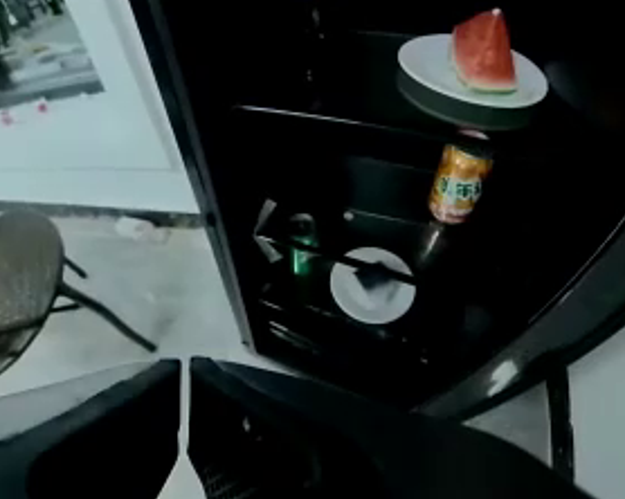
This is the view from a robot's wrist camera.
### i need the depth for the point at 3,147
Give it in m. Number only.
0.788

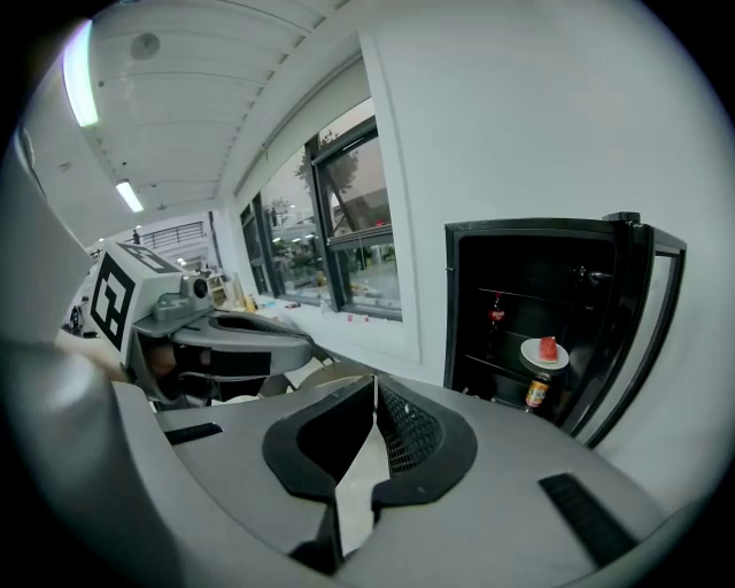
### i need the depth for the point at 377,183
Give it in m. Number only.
1.122

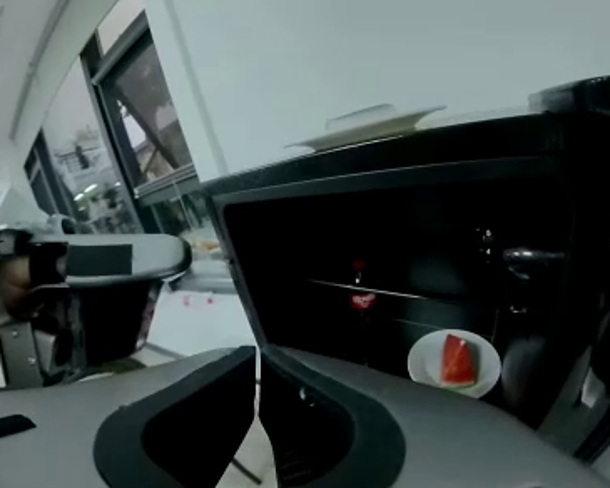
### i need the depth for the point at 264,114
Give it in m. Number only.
0.588

